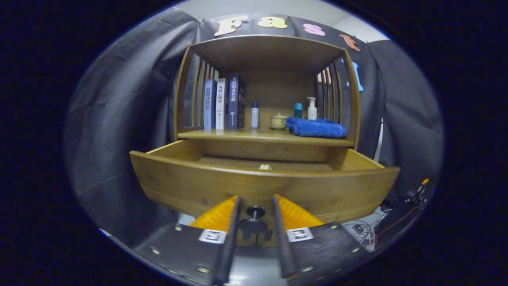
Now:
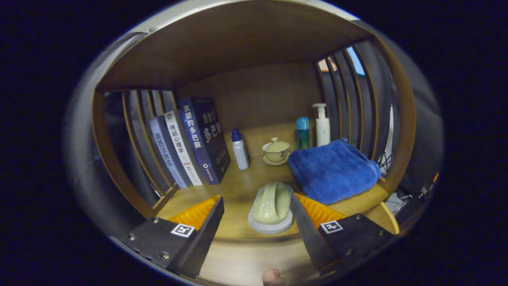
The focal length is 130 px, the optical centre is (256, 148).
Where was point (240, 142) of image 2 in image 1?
[257, 109]
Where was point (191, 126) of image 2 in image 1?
[233, 88]
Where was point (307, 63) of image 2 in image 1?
[310, 75]
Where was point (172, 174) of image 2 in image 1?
[205, 117]
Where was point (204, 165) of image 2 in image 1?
[232, 113]
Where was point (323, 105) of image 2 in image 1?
[313, 98]
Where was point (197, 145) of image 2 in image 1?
[233, 99]
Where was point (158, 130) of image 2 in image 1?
[210, 86]
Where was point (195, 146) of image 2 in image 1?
[231, 100]
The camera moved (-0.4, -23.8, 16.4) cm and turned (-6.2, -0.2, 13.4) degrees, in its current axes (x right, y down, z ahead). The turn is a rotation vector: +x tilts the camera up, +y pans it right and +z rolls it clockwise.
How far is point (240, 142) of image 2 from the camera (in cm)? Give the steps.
In image 1: (257, 109)
Lens distortion: too large to triangulate
Estimated depth ≈ 37.0 cm
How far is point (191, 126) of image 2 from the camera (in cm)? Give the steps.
In image 1: (233, 88)
Lens distortion: too large to triangulate
Estimated depth ≈ 27.8 cm
